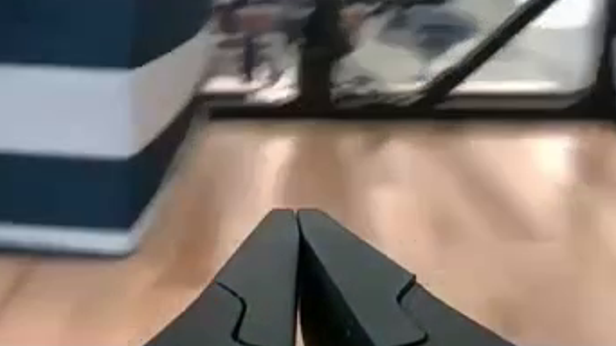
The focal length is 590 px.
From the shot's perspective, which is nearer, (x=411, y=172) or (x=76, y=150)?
(x=76, y=150)

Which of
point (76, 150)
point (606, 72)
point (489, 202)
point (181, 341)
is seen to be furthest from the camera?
point (606, 72)

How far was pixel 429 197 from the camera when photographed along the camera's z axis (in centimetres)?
56.3

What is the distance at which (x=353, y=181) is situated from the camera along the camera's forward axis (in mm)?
594

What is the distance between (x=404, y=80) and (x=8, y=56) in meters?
0.55

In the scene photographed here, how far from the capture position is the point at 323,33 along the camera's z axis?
0.72 m

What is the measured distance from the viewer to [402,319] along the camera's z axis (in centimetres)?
6.7

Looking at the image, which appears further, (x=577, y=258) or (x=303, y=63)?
(x=303, y=63)

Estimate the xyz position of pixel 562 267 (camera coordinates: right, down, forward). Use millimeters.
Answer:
(188, 69, 459)

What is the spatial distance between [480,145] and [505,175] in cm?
8.8

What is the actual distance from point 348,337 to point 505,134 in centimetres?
69.5

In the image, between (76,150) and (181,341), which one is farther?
(76,150)

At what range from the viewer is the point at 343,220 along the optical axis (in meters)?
0.52

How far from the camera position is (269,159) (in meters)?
0.64

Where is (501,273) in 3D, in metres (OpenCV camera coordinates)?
(0.141, 0.073, 0.450)

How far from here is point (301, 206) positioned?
0.54 meters

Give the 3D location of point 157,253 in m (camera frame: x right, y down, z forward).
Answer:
(-0.121, 0.064, 0.462)

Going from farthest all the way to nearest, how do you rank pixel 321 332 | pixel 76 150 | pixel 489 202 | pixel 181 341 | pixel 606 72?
pixel 606 72 → pixel 489 202 → pixel 76 150 → pixel 321 332 → pixel 181 341

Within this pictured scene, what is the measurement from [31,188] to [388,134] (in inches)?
16.87

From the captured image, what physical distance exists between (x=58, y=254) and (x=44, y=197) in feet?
0.17

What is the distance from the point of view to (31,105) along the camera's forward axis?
0.39 meters

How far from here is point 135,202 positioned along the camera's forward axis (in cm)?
44.1

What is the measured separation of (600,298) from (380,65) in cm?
45.9
